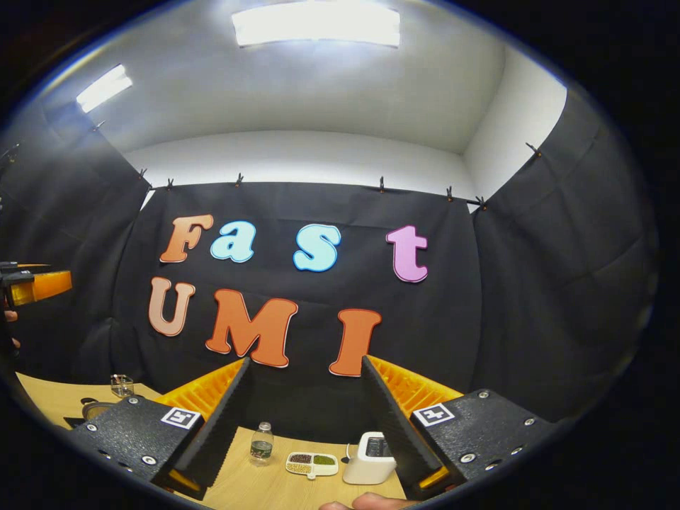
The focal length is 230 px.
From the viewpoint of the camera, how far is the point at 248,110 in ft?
6.423

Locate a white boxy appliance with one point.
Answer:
[369, 459]

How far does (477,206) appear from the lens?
4.103 feet

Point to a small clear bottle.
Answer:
[261,442]

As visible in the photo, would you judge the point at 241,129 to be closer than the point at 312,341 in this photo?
No

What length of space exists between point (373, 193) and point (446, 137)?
2029 mm

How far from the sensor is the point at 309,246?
96.4cm

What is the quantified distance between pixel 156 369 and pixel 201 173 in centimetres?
206.2

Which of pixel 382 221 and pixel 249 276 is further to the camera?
pixel 382 221

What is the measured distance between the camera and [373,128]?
2.301 meters

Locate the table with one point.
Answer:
[268, 489]

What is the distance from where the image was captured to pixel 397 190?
1.193 meters

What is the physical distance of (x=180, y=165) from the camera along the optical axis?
189.7 centimetres

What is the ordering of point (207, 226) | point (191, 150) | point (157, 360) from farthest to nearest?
point (191, 150) > point (207, 226) > point (157, 360)

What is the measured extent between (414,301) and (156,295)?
1.185 meters

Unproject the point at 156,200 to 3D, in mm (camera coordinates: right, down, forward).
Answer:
(-1170, -419, 1074)

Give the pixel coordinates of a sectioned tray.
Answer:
(312, 463)

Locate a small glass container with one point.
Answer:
(122, 384)

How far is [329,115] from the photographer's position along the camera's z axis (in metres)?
2.141

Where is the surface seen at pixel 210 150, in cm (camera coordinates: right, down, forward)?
(-142.4, -139.5, 203.5)

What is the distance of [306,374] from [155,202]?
1.433 meters

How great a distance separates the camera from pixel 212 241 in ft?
3.136
